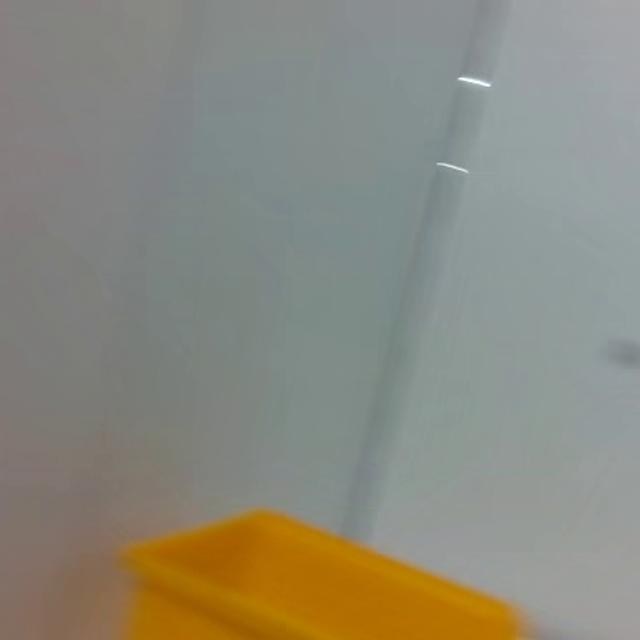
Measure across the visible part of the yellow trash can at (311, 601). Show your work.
Actual span ≈ 20.9 cm
Edges: (133, 601), (498, 601)
Span in the image = 498 − 133 = 365 px
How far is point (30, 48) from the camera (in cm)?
39.1
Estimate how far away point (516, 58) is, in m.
0.792
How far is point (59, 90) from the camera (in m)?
0.410
